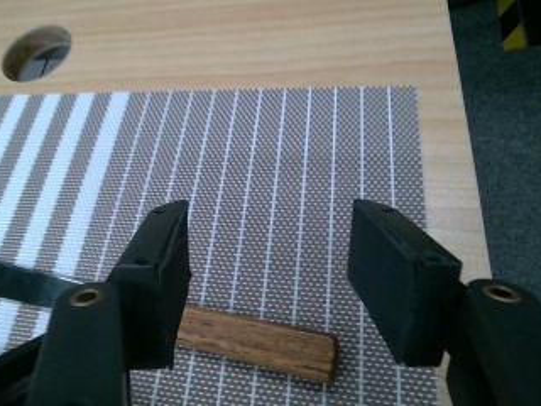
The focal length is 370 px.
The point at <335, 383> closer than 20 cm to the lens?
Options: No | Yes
Yes
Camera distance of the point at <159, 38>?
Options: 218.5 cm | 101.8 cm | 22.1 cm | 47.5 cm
22.1 cm
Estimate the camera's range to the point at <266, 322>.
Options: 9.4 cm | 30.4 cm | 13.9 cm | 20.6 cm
13.9 cm
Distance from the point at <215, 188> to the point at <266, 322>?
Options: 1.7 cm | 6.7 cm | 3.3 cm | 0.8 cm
6.7 cm
